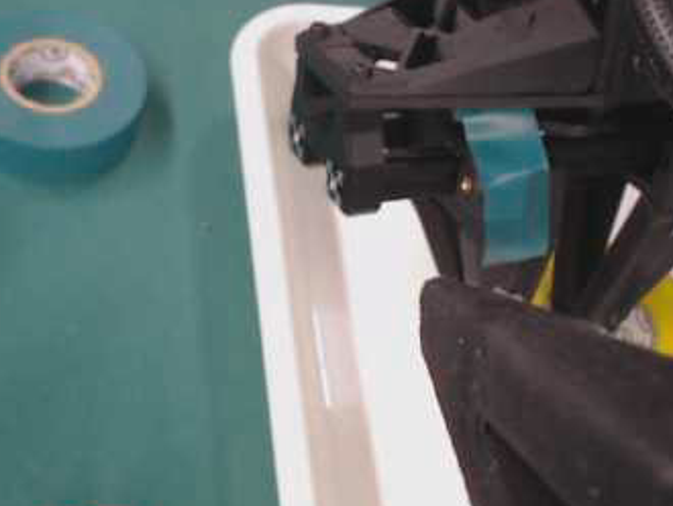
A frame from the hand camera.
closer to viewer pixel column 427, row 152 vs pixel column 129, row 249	Pixel column 427, row 152.
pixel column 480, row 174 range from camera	315 millimetres.
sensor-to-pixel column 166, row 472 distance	401 millimetres.
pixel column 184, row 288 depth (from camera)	443 millimetres.
